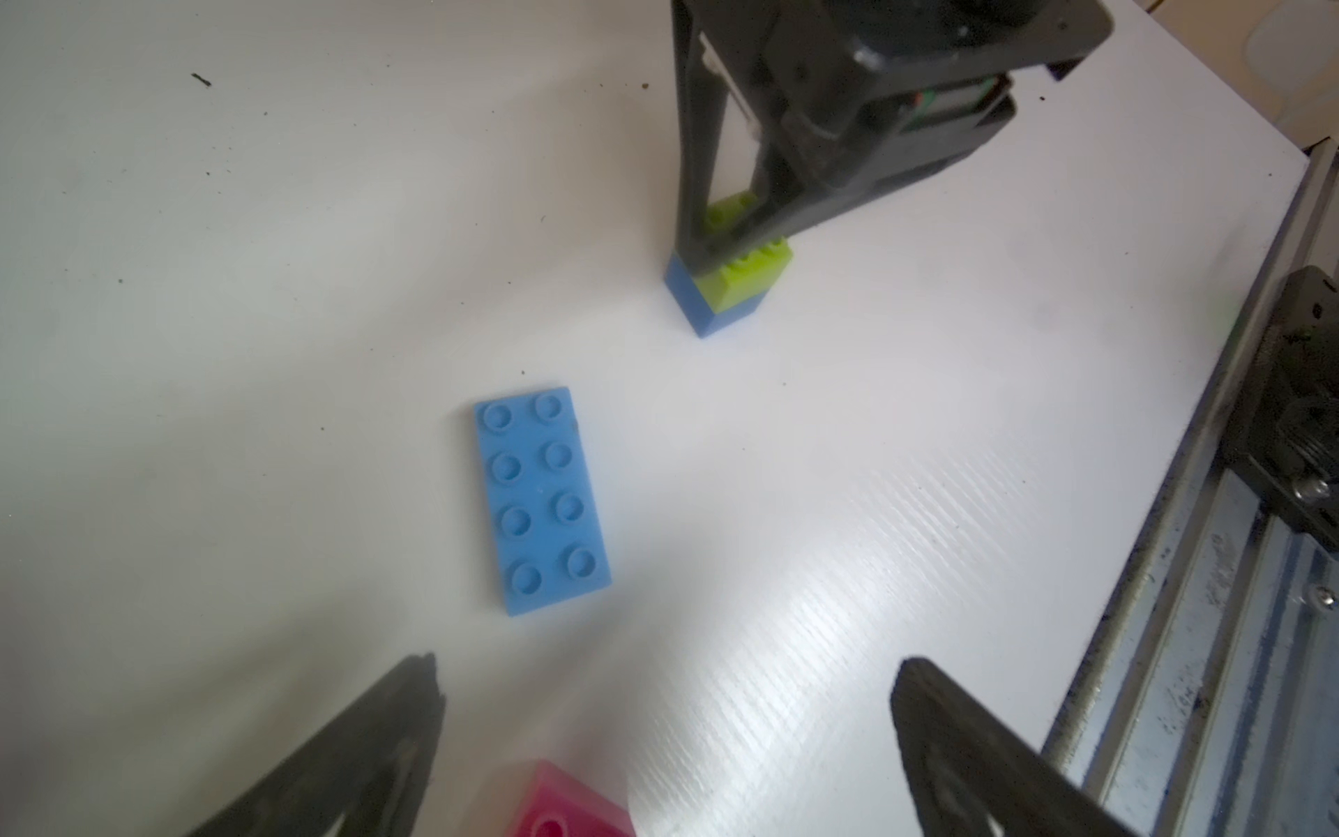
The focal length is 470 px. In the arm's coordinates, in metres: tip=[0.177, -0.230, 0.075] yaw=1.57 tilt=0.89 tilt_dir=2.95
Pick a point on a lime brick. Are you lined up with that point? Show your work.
Lime brick: pixel (743, 284)
Where the gripper would land if it went straight down: (622, 659)
Error right in the picture ≈ 0.039 m
Error up in the picture ≈ 0.123 m
Picture right, in the arm's axes = (cos(yaw), sin(yaw)) = (cos(1.57), sin(1.57)) = (0.001, 1.000)
Picture up, in the arm's axes = (-sin(yaw), cos(yaw)) = (-1.000, 0.001)
Move = error right × picture right + error up × picture up = 0.039 × (0.001, 1.000) + 0.123 × (-1.000, 0.001) = (-0.123, 0.039) m
Goal = tip + move = (0.177, -0.230) + (-0.123, 0.039) = (0.054, -0.191) m
Distance to move = √((-0.123)² + 0.039²) = 0.129 m
Lined up (within 0.02 m)? 0.129 ≥ 0.02, so no
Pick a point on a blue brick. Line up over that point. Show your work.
Blue brick: pixel (710, 320)
Where the gripper would land if it went straight down: (622, 659)
Error right in the picture ≈ 0.030 m
Error up in the picture ≈ 0.116 m
Picture right, in the arm's axes = (cos(yaw), sin(yaw)) = (cos(1.57), sin(1.57)) = (0.001, 1.000)
Picture up, in the arm's axes = (-sin(yaw), cos(yaw)) = (-1.000, 0.001)
Move = error right × picture right + error up × picture up = 0.030 × (0.001, 1.000) + 0.116 × (-1.000, 0.001) = (-0.116, 0.030) m
Goal = tip + move = (0.177, -0.230) + (-0.116, 0.030) = (0.061, -0.200) m
Distance to move = √((-0.116)² + 0.030²) = 0.120 m
Already lined up (within 0.02 m)? 0.120 ≥ 0.02, so no
